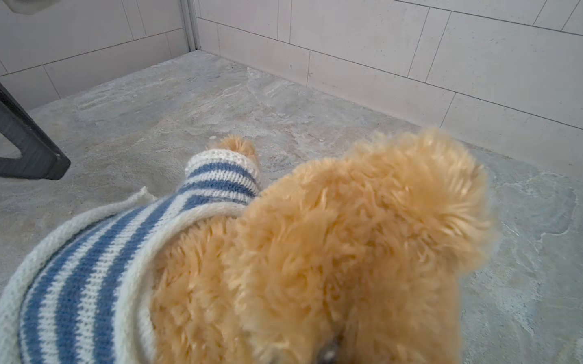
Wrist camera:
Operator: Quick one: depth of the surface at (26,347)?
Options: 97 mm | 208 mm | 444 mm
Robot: 97 mm
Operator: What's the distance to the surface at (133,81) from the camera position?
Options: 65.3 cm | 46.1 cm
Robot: 65.3 cm
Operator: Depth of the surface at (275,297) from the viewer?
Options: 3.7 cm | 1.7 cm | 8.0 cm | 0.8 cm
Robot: 8.0 cm
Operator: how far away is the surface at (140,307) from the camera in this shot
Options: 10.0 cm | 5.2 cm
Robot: 10.0 cm
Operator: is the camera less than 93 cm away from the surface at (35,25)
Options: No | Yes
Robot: Yes
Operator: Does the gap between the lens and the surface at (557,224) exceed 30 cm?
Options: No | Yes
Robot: Yes
